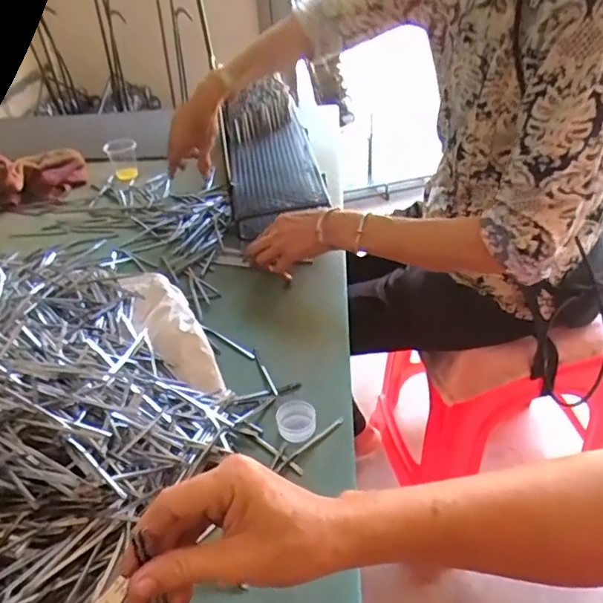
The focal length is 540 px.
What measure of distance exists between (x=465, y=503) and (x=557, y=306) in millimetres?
539

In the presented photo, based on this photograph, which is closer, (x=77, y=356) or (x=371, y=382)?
(x=77, y=356)

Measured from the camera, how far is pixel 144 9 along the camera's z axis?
1.669m

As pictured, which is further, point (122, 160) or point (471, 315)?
point (122, 160)

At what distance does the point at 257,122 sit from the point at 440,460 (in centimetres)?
72.1

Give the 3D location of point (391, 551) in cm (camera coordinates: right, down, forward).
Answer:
(5.3, 14.6, 31.6)

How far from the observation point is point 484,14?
2.001 ft

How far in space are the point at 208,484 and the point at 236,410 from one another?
11.62 inches

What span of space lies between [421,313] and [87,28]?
60.25 inches

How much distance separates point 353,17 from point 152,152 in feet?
1.766

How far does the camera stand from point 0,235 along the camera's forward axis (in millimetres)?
974

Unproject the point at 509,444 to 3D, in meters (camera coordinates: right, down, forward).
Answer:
(0.491, 0.337, 1.278)

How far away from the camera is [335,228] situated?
0.705 meters

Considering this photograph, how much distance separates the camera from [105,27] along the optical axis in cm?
172.4

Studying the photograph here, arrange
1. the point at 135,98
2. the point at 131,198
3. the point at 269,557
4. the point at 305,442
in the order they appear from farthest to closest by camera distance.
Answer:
the point at 135,98, the point at 131,198, the point at 305,442, the point at 269,557

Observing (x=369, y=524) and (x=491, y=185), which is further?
(x=491, y=185)

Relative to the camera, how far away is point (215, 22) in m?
2.190

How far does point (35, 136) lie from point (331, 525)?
1.333 metres

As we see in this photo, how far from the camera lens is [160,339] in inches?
25.46

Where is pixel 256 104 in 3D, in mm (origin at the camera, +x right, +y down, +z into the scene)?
(-89, -391, 1075)

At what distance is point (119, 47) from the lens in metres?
1.809

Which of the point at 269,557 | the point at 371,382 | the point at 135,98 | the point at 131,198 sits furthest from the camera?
the point at 135,98

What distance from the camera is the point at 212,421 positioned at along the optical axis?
55.4 centimetres
